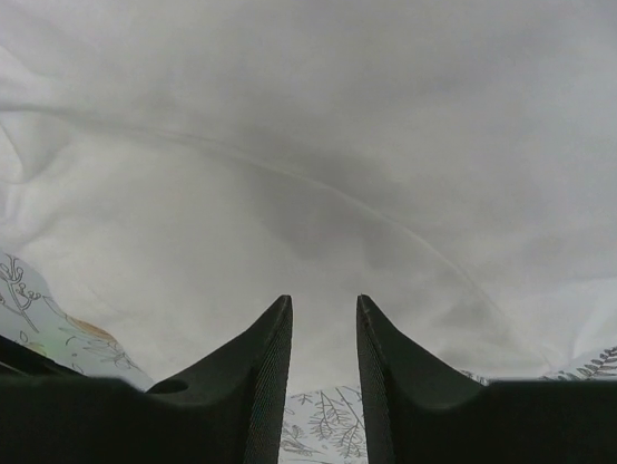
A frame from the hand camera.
Report the depth value at the spot at (29,134). Reply in plain English.
Answer:
The spot at (29,134) sits 14.9 cm from the camera.
Now find how far the spot at (29,134) is from the spot at (321,58). Reply in plain English.
Answer:
The distance separating the spot at (321,58) and the spot at (29,134) is roughly 10.2 cm.
Quick one: how much further out is the spot at (359,404) than the spot at (107,143)? Reply in plain English.
Answer:
Depth-wise, the spot at (359,404) exceeds the spot at (107,143) by 8.8 cm.
